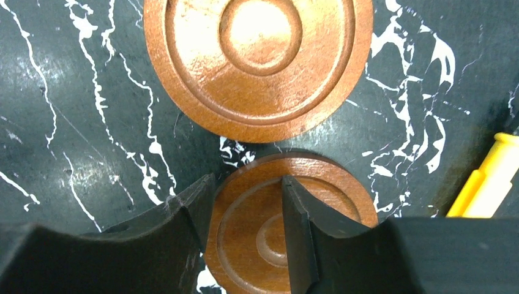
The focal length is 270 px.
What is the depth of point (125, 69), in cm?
13.8
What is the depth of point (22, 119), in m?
0.14
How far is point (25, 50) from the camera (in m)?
0.13
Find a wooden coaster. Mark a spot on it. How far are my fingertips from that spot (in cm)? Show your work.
Where the fingertips would meet: pixel (245, 181), depth ~ 14.9 cm
Wooden coaster: pixel (258, 60), depth ~ 13.4 cm
Forward = object depth - fingertip depth = 13.4 - 14.9 = -1.5 cm
Right of the fingertips ~ 0.7 cm
Down from the fingertips ~ -6.2 cm
Distance = sqrt(forward**2 + right**2 + down**2) = sqrt((-1.5)**2 + 0.7**2 + (-6.2)**2) = 6.4 cm
